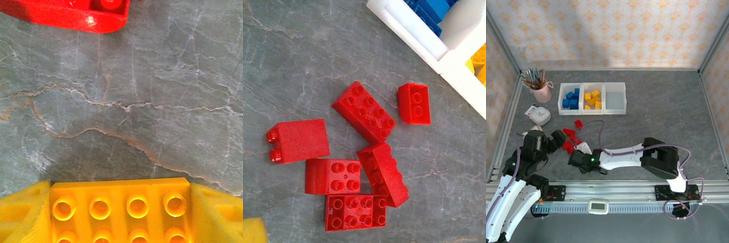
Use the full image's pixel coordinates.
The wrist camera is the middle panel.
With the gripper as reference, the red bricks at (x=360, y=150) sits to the left.
